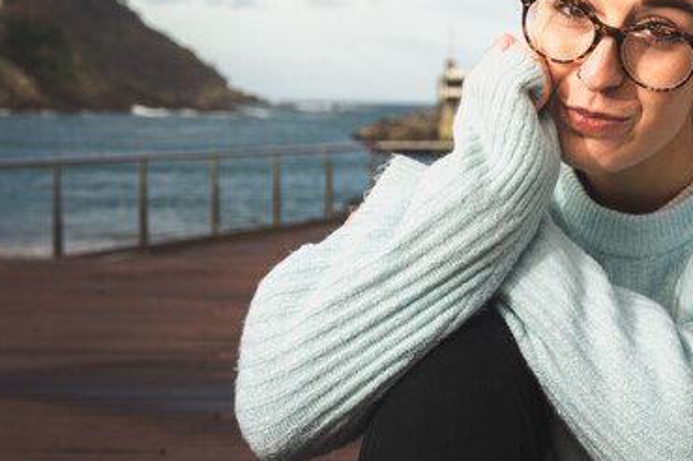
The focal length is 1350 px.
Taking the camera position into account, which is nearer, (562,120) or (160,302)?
(562,120)

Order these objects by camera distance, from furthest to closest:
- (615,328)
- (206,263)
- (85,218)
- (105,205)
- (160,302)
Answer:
1. (105,205)
2. (85,218)
3. (206,263)
4. (160,302)
5. (615,328)

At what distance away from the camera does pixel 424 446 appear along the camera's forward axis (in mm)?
1238

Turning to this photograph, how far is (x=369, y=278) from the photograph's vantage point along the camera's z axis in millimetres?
1324

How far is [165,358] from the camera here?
443cm

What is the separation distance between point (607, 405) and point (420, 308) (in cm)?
20

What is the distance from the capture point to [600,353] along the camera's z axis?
1.27m

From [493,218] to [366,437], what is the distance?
0.80ft

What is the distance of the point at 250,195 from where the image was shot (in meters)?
27.8

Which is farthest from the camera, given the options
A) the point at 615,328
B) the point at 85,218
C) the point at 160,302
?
the point at 85,218

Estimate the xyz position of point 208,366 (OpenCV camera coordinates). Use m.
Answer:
(-0.44, 0.43, 4.32)

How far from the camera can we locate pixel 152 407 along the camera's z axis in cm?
365

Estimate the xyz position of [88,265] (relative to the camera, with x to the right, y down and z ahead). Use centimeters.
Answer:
(-138, 18, 734)

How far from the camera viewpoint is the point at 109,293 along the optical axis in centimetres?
616

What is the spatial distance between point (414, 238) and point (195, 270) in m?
5.82

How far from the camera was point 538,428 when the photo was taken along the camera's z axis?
1.29 metres

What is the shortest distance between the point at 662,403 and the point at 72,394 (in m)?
2.79

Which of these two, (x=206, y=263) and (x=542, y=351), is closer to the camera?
(x=542, y=351)

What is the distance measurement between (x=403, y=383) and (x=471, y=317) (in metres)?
0.09

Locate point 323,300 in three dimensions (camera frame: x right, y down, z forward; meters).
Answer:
(-0.02, 0.07, 1.34)

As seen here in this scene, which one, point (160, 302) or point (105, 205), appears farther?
point (105, 205)

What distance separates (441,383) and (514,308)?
11 cm

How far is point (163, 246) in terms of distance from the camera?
921 cm
